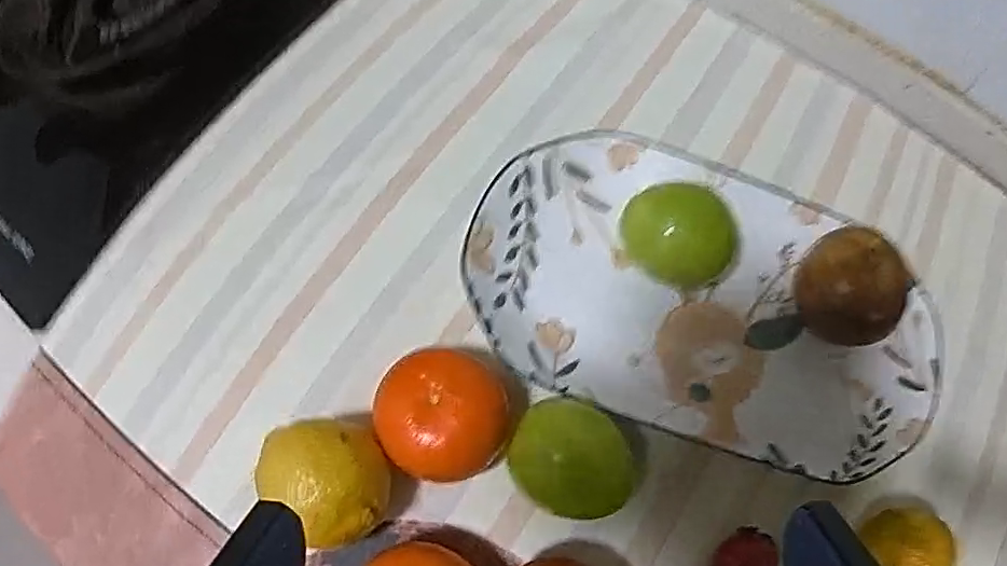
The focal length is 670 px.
Input: Which side of the brown-red apple at (x=852, y=286), left or right from the camera's view, is nearer to the yellow lemon for a hand to reach in?
Output: Left
Input: After turning the image a quarter turn clockwise, would the yellow lemon sit above or below the brown-red apple at (x=852, y=286)?
Output: Above
